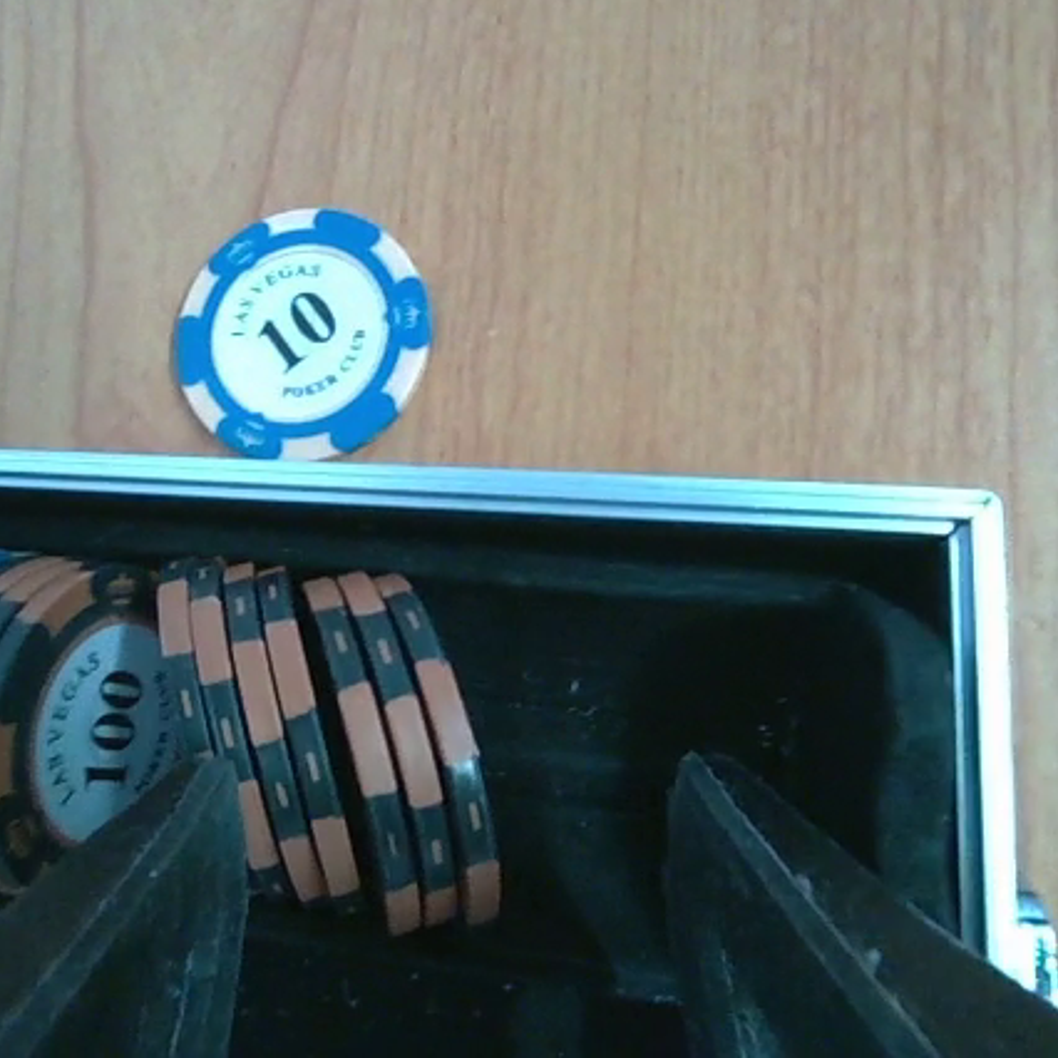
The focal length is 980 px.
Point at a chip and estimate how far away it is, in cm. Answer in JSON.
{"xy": [301, 348], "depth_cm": 14.7}
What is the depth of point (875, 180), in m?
0.136
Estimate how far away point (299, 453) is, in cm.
14.4
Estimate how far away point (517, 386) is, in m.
0.141
